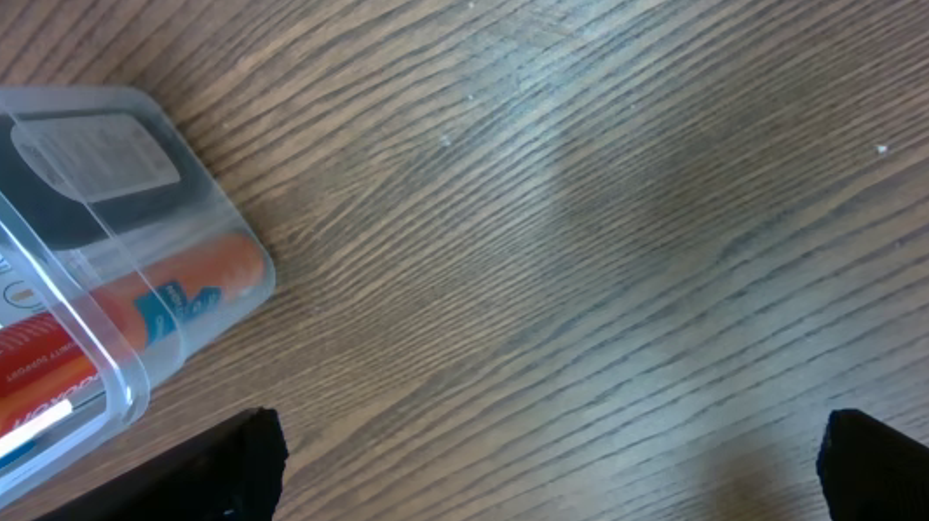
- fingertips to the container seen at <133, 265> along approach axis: 98 mm
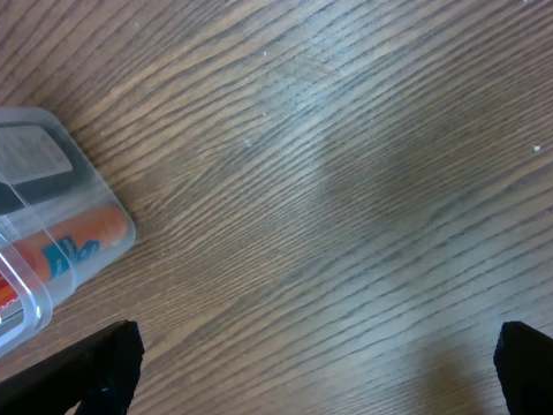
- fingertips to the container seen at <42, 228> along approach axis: 97 mm
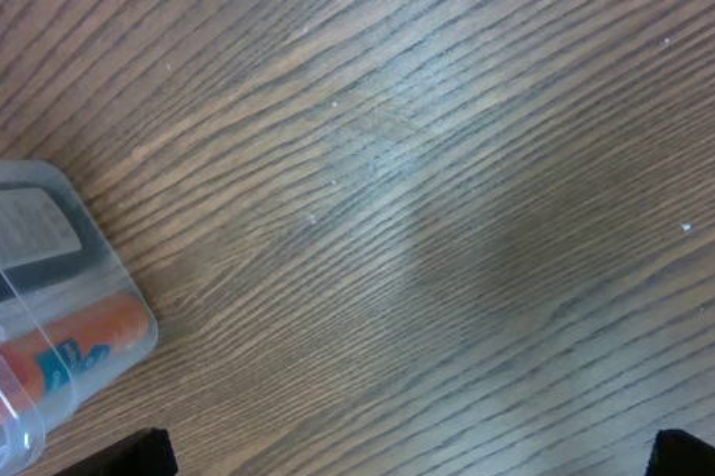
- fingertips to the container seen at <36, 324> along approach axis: 97 mm
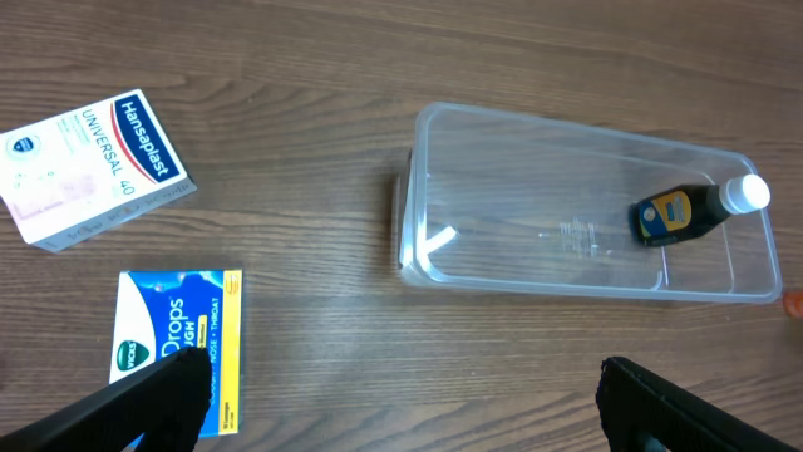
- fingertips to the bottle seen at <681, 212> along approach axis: 271 mm
